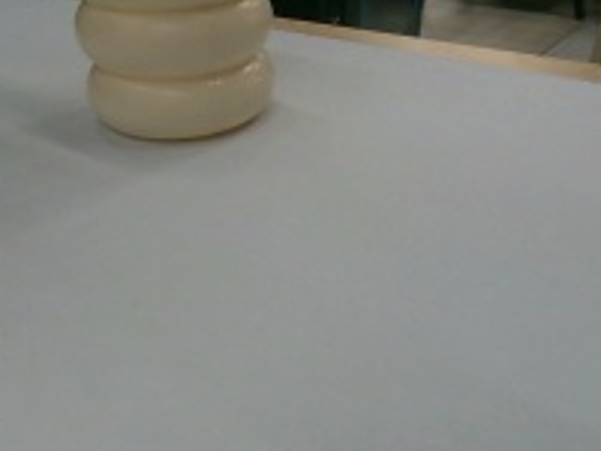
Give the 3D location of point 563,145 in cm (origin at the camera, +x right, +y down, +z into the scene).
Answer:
(12.7, -3.8, 33.1)

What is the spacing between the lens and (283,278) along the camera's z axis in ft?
0.78

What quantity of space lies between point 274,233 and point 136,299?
2.55 inches

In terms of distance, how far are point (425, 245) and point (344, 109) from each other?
0.477ft

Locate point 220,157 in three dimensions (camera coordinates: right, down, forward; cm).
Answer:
(-4.0, -3.3, 32.8)

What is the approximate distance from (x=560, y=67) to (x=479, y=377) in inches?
14.40

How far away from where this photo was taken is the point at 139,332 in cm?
21.2

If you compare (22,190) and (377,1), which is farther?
(377,1)

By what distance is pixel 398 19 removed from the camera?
2.02m

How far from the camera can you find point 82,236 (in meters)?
0.26

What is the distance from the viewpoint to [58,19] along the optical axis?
575 millimetres

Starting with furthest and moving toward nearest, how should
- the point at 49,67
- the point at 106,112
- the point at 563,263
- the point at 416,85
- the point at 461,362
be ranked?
the point at 49,67 → the point at 416,85 → the point at 106,112 → the point at 563,263 → the point at 461,362

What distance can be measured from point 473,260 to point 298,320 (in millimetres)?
73

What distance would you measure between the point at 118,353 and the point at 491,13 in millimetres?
3402

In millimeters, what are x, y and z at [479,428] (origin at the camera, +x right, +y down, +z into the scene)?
(48, 55, 177)

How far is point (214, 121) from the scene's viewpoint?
337mm

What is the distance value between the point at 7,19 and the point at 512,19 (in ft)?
9.90

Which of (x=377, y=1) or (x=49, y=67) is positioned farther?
(x=377, y=1)

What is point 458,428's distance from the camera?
17.7 centimetres

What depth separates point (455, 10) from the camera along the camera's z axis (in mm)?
3378

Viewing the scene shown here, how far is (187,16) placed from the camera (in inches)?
12.24

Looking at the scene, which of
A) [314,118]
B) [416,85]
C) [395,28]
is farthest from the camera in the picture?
[395,28]

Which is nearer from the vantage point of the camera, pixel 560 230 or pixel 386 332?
pixel 386 332
